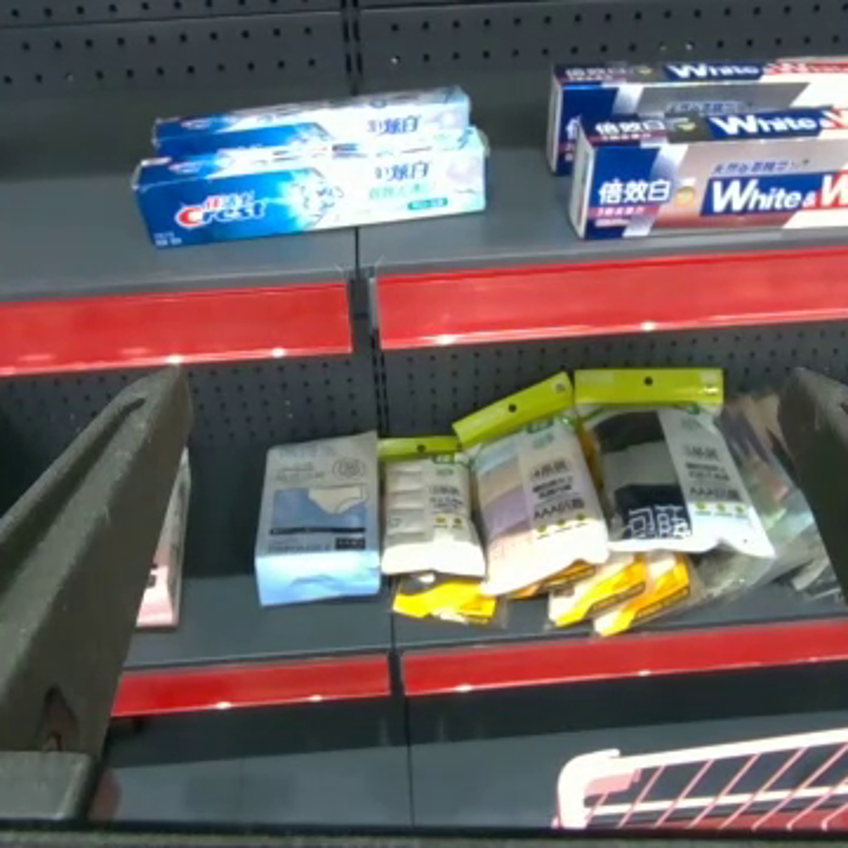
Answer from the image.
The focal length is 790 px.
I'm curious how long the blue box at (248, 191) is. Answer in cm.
19.4 cm
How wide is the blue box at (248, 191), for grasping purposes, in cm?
4.7 cm
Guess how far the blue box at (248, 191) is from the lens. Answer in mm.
436 mm
